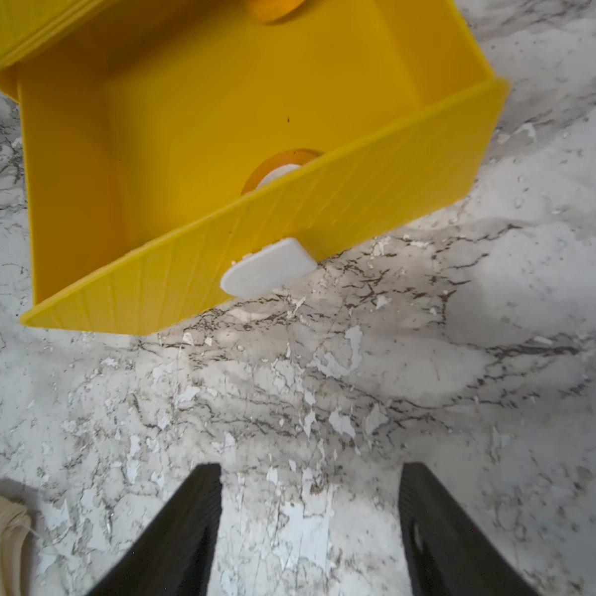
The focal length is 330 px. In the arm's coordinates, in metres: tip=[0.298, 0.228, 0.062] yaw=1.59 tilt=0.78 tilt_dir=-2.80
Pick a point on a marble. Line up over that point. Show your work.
Marble: pixel (538, 344)
Spot straight below the gripper: (340, 454)
Error right in the picture ≈ 0.080 m
Error up in the picture ≈ 0.041 m
Picture right, in the arm's axes = (cos(yaw), sin(yaw)) = (cos(1.59), sin(1.59)) = (-0.019, 1.000)
Picture up, in the arm's axes = (-sin(yaw), cos(yaw)) = (-1.000, -0.019)
Move = error right × picture right + error up × picture up = 0.080 × (-0.019, 1.000) + 0.041 × (-1.000, -0.019) = (-0.043, 0.079) m
New position = tip + move = (0.298, 0.228) + (-0.043, 0.079) = (0.255, 0.307) m
Length of the move = √((-0.043)² + 0.079²) = 0.090 m
Lined up before the move (within 0.02 m)? 0.090 ≥ 0.02, so no
